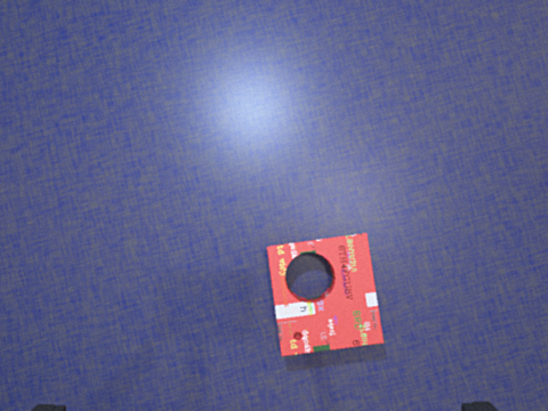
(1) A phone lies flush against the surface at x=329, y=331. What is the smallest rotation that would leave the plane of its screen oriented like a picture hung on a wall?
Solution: 90 deg
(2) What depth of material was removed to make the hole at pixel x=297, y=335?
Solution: 0.6 cm
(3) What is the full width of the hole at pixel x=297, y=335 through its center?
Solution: 0.6 cm
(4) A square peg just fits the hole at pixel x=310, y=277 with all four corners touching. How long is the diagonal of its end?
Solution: 3.6 cm
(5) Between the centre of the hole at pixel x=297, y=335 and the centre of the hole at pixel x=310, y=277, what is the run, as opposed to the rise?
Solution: 4.2 cm
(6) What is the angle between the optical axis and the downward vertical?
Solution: 5 deg
